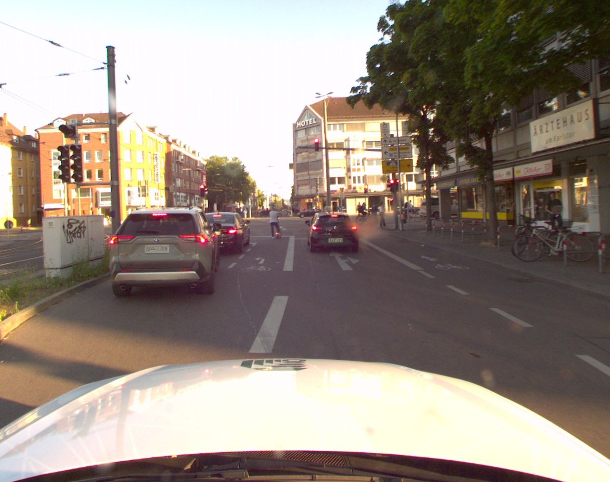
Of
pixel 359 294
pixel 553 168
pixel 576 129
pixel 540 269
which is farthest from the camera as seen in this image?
pixel 553 168

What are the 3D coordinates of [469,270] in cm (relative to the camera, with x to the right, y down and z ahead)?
(396, 66, 1031)

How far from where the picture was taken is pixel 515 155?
2118cm

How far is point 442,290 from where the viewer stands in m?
7.89

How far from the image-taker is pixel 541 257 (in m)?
11.1

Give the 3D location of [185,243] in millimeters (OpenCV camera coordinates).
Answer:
(-2071, 34, 6690)

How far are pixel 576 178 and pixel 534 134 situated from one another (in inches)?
108

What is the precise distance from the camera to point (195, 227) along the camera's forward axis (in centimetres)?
696

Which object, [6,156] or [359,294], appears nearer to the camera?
[359,294]

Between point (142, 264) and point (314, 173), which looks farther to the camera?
point (314, 173)

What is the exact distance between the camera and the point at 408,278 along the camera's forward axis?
30.3 ft

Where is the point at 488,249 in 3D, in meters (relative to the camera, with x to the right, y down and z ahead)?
(5.90, 0.22, 13.70)

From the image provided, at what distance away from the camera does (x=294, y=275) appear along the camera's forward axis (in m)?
9.65

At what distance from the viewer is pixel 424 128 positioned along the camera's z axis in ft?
67.4

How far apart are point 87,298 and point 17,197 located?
7922 centimetres

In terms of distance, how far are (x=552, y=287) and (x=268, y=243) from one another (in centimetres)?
1202

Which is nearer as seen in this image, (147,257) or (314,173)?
(147,257)

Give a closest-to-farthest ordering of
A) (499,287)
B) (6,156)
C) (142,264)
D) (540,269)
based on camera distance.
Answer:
(142,264), (499,287), (540,269), (6,156)

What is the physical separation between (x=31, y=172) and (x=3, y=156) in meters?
8.35

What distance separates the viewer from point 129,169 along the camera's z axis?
67353 mm

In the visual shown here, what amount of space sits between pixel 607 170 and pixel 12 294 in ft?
61.5

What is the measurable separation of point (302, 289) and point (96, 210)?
226 feet

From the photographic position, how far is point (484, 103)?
36.1ft
